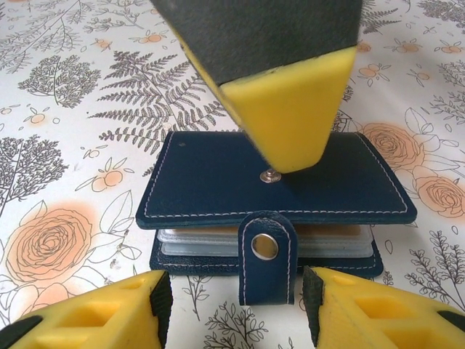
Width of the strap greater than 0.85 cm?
yep
